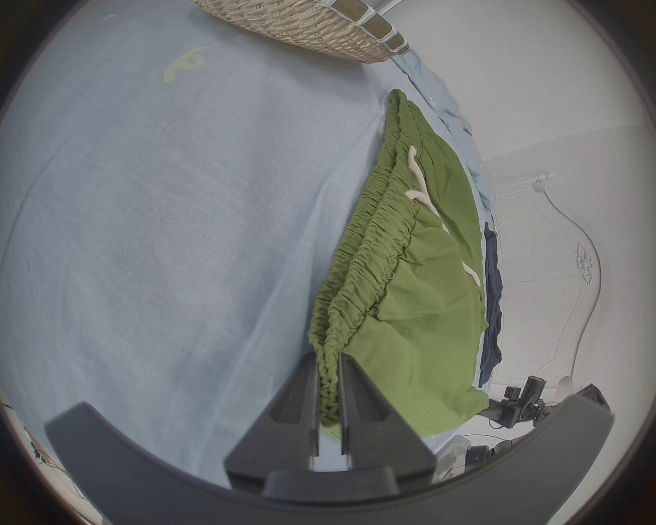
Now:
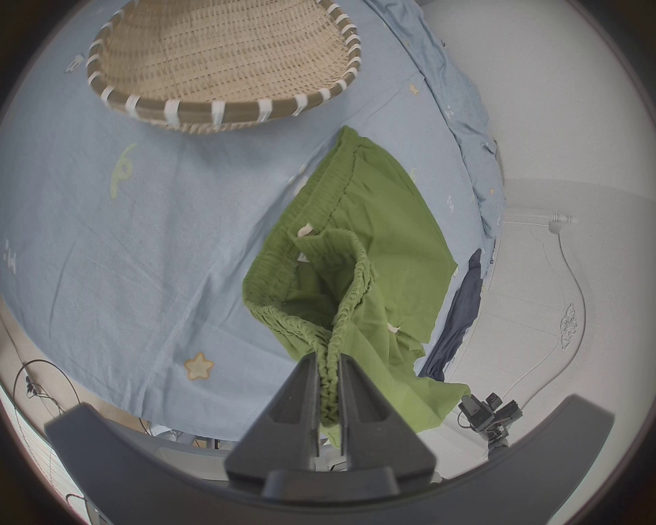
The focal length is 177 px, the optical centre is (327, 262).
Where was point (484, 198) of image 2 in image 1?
[477, 173]
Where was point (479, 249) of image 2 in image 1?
[486, 222]
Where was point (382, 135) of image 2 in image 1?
hidden
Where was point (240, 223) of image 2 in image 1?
[348, 141]
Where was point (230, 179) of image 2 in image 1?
[326, 100]
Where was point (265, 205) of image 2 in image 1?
[363, 132]
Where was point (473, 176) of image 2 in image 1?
[464, 154]
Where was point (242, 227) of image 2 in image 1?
[350, 145]
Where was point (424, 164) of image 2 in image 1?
hidden
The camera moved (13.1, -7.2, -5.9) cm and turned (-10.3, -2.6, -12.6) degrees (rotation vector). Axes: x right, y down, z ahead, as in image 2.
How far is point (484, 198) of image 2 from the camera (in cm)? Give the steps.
In image 1: (477, 173)
Lens distortion: too large to triangulate
Estimated depth: about 52.4 cm
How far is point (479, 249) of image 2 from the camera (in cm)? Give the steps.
In image 1: (486, 222)
Lens distortion: too large to triangulate
Estimated depth: about 64.5 cm
